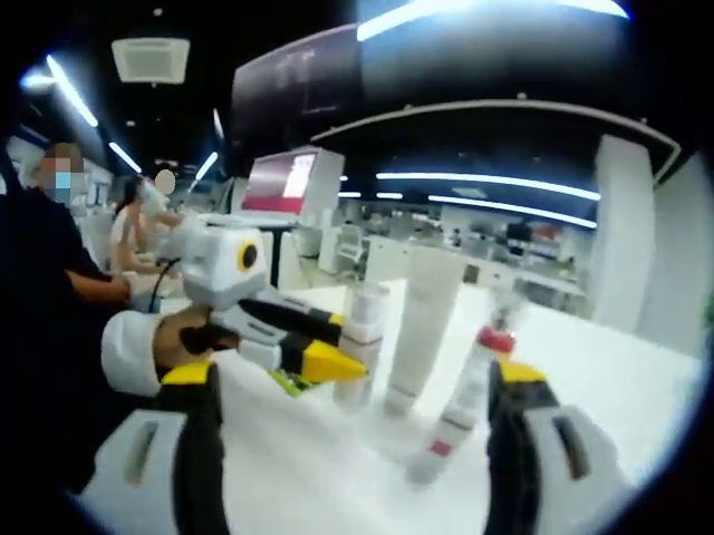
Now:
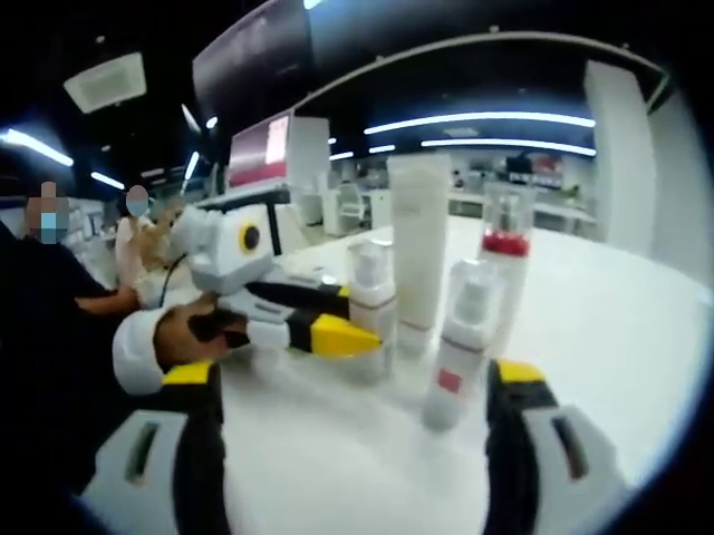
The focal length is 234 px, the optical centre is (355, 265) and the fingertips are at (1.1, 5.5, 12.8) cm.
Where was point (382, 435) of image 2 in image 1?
[367, 476]
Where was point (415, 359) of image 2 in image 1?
[403, 418]
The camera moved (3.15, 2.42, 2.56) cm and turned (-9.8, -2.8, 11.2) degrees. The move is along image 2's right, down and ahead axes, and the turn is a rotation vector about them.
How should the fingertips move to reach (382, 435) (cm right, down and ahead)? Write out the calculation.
Match in image 1: (367, 476)
Lens distortion: too large to triangulate
Estimated depth ≈ 14.3 cm
Right of the camera ≈ 2.0 cm
Down from the camera ≈ 13.0 cm
Offset = (right, down, depth) - fingertips = (2.0, 13.0, 14.3) - (1.1, 5.5, 12.8) = (0.9, 7.5, 1.5) cm
Is that point where the fingertips would close? no
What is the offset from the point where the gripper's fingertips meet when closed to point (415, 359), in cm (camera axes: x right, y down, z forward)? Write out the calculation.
Match in image 1: (403, 418)
Lens distortion: too large to triangulate
Estimated depth ≈ 22.2 cm
Right of the camera ≈ 6.2 cm
Down from the camera ≈ 9.8 cm
Offset = (right, down, depth) - fingertips = (6.2, 9.8, 22.2) - (1.1, 5.5, 12.8) = (5.1, 4.3, 9.4) cm
Is that point where the fingertips would close? no
